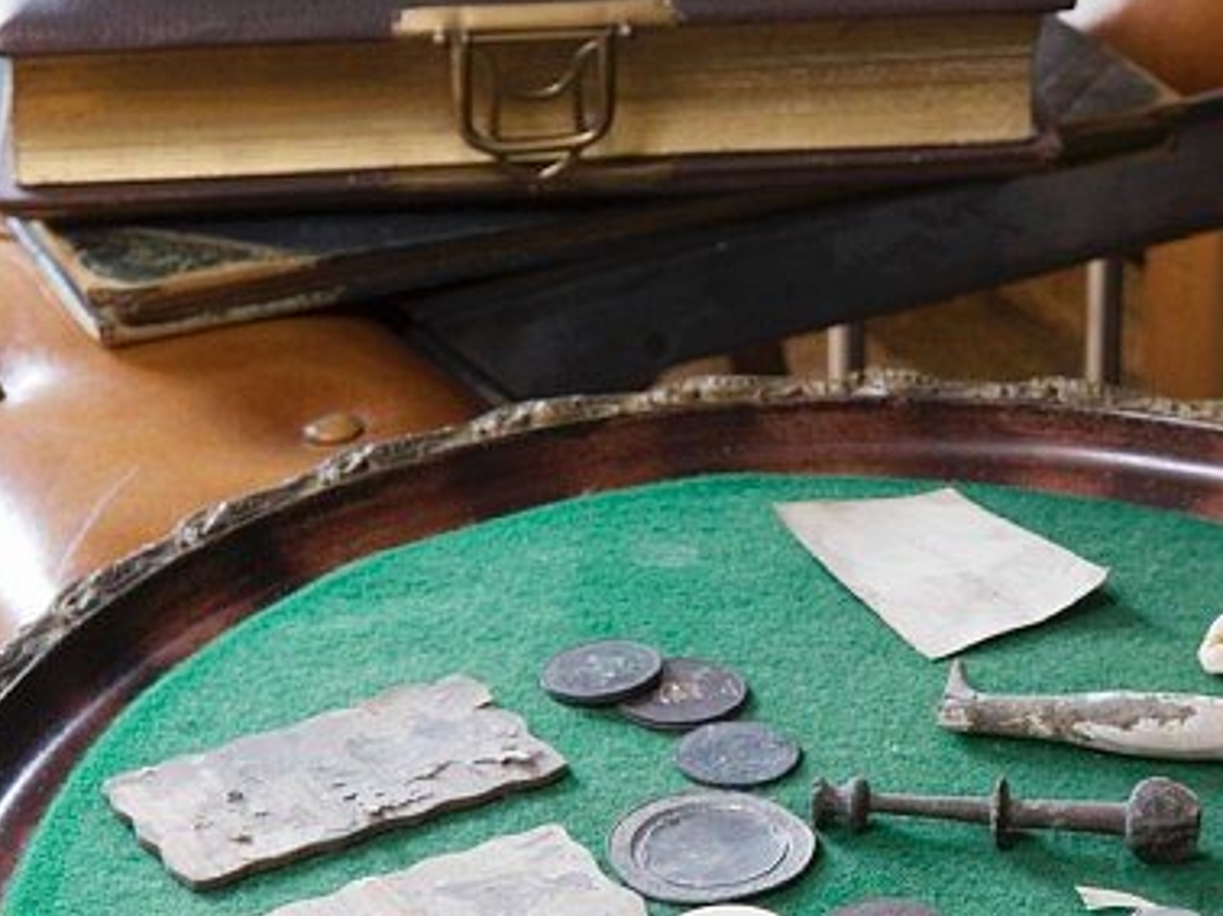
Less than 200 cm between the lens and the brown leather book at pixel (551,37)?

yes

how far away is the brown leather book at pixel (551,37) from the metal pin at pixel (1011,817)
[cm] Roughly is fine. Leave out the unit.

35

Which one is deeper in the image, point (554,655) or point (137,50)?

point (137,50)

Under 160 cm from the camera, the metal pin at pixel (1011,817)?

yes

From where this photo was taken, how far away is point (1156,454) (cm)? Roughly is fine. Leave out the unit.

116

